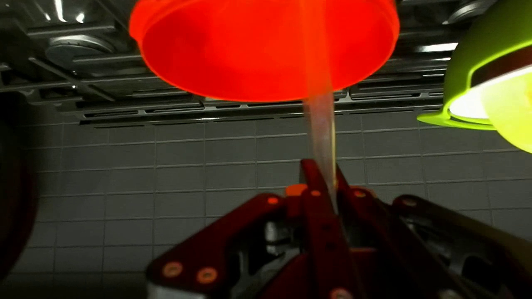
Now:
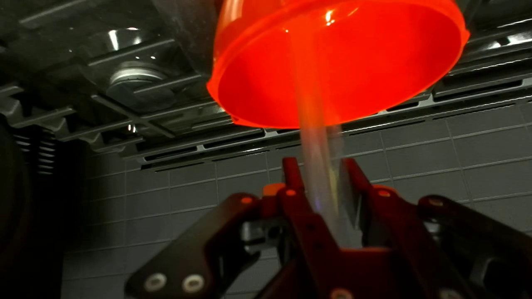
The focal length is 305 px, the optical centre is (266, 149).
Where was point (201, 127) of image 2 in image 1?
[143, 95]
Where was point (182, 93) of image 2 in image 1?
[124, 67]
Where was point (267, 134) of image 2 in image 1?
[206, 108]
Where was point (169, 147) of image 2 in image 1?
[110, 108]
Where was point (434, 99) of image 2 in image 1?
[351, 98]
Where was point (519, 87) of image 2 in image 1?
[418, 97]
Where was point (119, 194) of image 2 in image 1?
[55, 146]
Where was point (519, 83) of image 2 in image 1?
[418, 95]
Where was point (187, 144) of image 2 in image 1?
[128, 107]
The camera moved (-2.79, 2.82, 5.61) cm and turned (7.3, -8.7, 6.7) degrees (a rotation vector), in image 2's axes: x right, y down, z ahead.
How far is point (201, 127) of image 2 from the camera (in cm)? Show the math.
In image 1: (143, 95)
Lens distortion: small
Without the rotation = (143, 95) rotated by (-7.3, 8.7, -6.7) degrees = (192, 147)
Parallax in y = 147 − 127 = 20 px
Pixels from centre = 147 − 149 = -2 px
Depth = (focal length × move down − pixels from centre × move ahead) ÷ parallax = (305 × 2.82 − (-2) × 5.61) ÷ 20 = (860.1 − (-11.22)) ÷ 20 = 871.32 ÷ 20 = 43.6 cm
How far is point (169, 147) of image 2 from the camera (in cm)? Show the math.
In image 1: (110, 108)
Lens distortion: small
Without the rotation = (110, 108) rotated by (-7.3, 8.7, -6.7) degrees = (164, 163)
Parallax in y = 163 − 147 = 16 px
Pixels from centre = 163 − 149 = 14 px
Depth = (focal length × move down − pixels from centre × move ahead) ÷ parallax = (305 × 2.82 − 14 × 5.61) ÷ 16 = (860.1 − 78.54) ÷ 16 = 781.56 ÷ 16 = 48.8 cm
